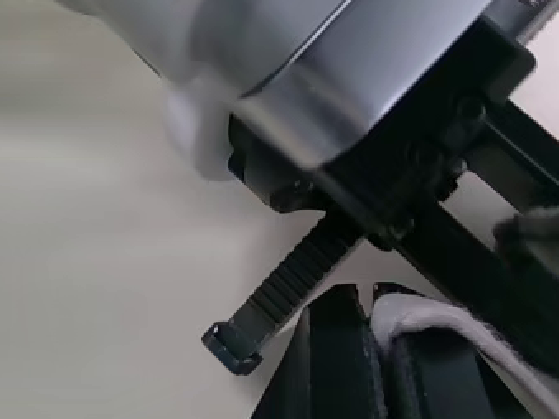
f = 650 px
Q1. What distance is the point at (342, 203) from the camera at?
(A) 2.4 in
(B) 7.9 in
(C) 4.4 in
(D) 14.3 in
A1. C

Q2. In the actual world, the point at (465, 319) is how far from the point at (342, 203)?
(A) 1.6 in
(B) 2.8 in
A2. A

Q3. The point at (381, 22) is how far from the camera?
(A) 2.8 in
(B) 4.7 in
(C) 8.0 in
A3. A

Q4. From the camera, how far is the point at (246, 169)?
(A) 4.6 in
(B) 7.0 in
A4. A

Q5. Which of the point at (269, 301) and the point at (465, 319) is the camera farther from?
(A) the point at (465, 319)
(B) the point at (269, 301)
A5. B

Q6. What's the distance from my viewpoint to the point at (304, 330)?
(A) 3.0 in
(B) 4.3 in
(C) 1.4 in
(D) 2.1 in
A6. A

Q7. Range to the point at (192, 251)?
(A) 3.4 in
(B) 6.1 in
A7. B

